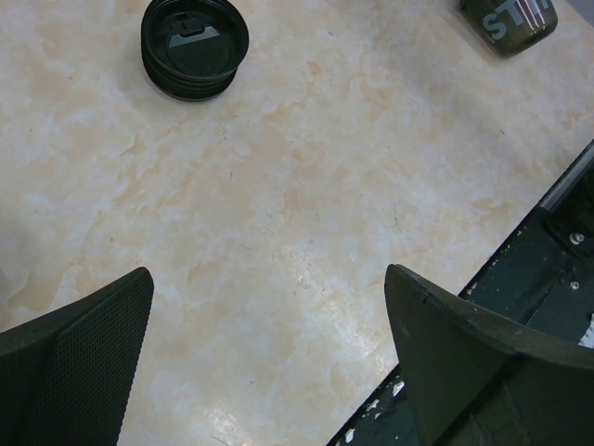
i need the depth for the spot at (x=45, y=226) Estimated at 12.4 inches.
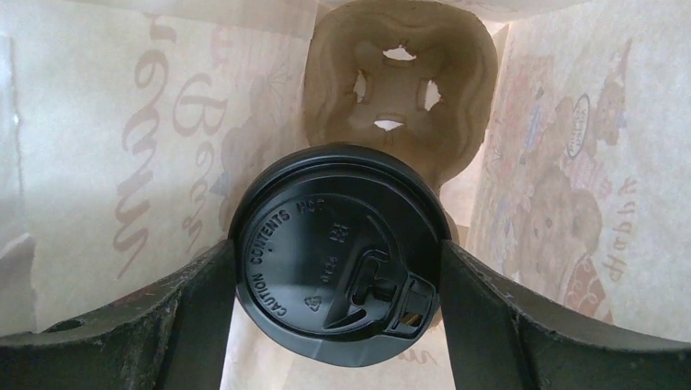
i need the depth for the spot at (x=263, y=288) Estimated at 5.7 inches.
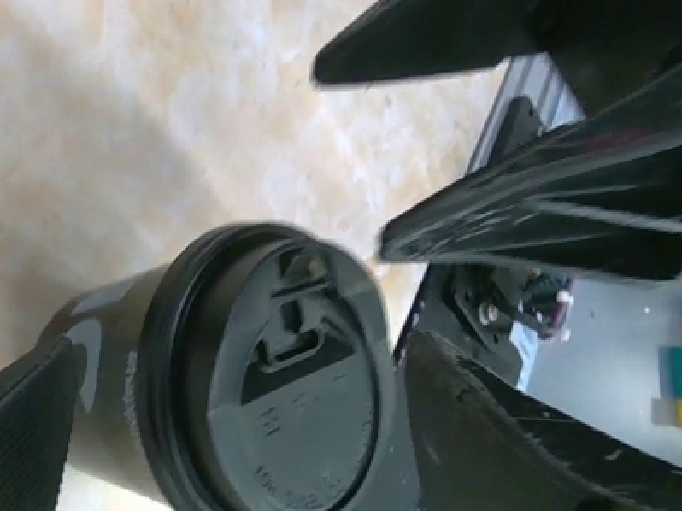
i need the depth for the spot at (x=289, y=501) Estimated at 7.4 inches.
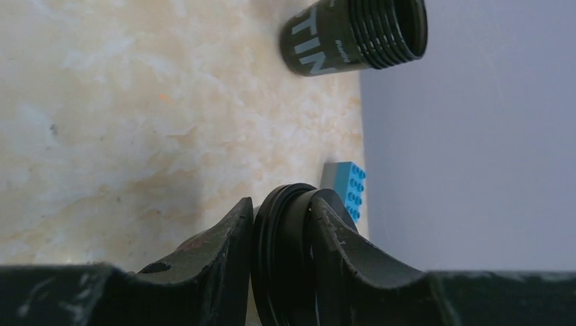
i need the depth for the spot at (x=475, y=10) Estimated at 16.7 inches.
